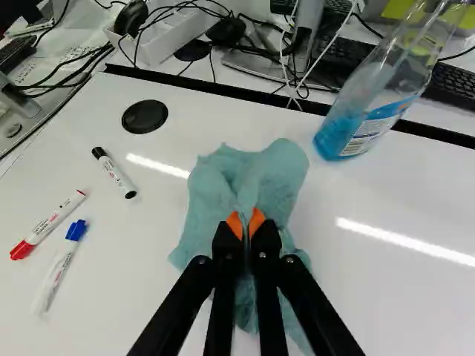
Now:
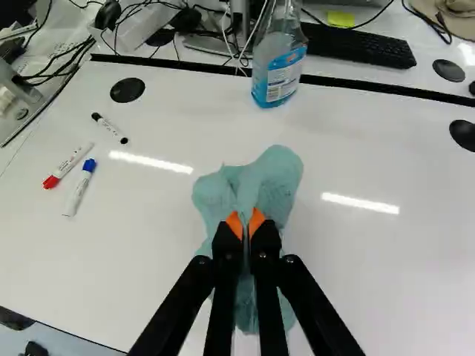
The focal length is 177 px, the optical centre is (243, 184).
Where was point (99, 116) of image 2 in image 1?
[103, 153]
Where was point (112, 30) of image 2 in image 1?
[134, 36]
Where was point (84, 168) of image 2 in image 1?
[68, 237]
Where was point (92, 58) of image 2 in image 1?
[106, 70]
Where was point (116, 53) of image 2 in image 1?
[135, 65]
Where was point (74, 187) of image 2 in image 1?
[51, 265]
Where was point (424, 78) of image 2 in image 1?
out of view
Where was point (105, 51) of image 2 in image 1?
[122, 62]
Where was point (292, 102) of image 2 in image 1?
[370, 155]
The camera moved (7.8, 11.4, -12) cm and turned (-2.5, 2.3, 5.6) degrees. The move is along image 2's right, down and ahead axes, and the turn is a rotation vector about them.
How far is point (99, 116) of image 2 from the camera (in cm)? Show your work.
Match in image 1: (103, 153)
Lens distortion: small
With the camera's turn undone = (103, 153) rotated by (2.5, -2.3, -5.6) degrees = (87, 159)
Disparity in y = 159 − 116 = 43 px
Pixels from centre = 159 − 184 = -25 px
Depth = (focal length × move down − pixels from centre × move ahead) / disparity = (177 × 11.4 − (-25) × (-12)) / 43 = (2017.8 − 300) / 43 = 1717.8 / 43 = 39.9 cm
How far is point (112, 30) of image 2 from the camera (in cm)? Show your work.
Match in image 1: (134, 36)
Lens distortion: too large to triangulate
Depth by eye ≈ 46.2 cm
